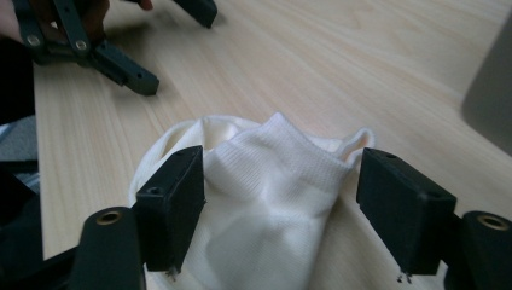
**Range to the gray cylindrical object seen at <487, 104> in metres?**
0.110

